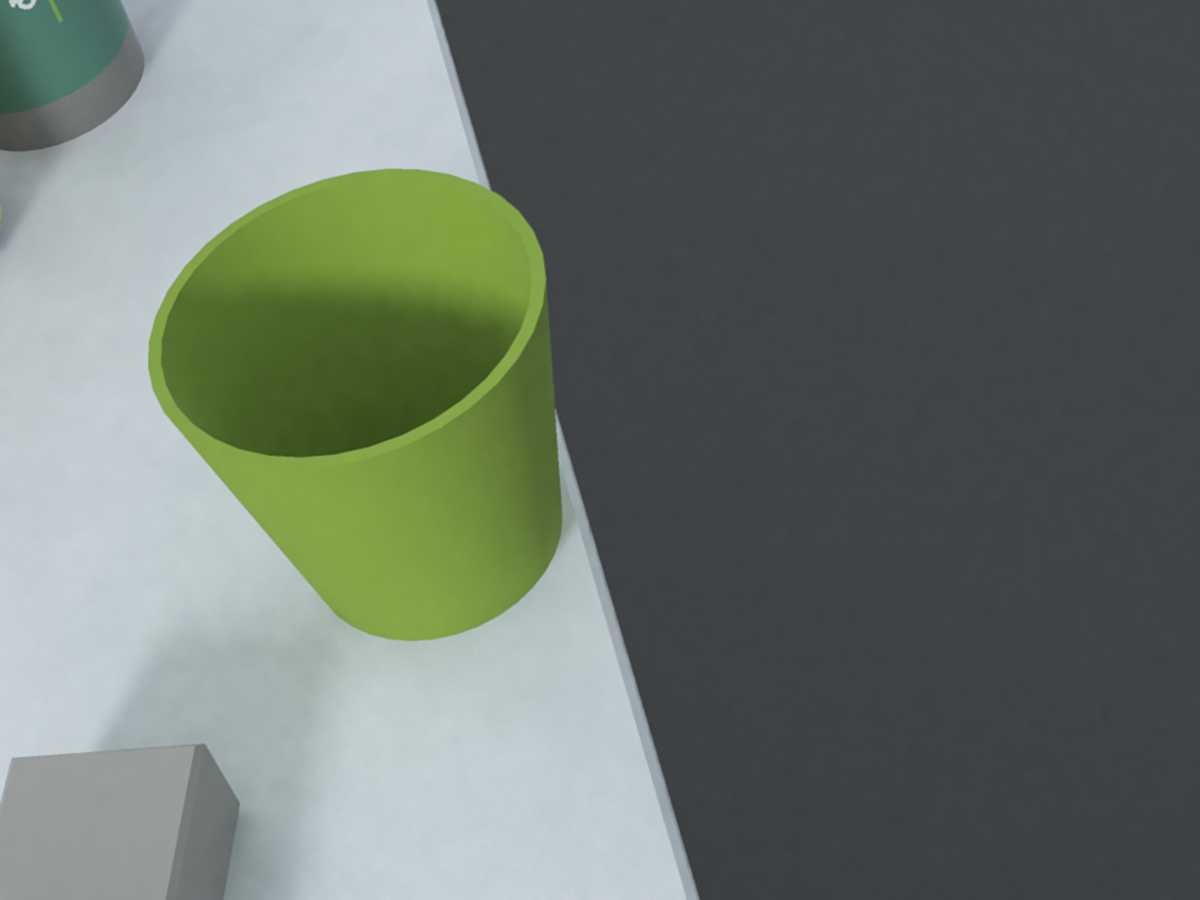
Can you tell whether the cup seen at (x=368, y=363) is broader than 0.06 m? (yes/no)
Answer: yes
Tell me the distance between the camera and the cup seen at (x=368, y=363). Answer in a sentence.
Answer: It's 0.564 m away.
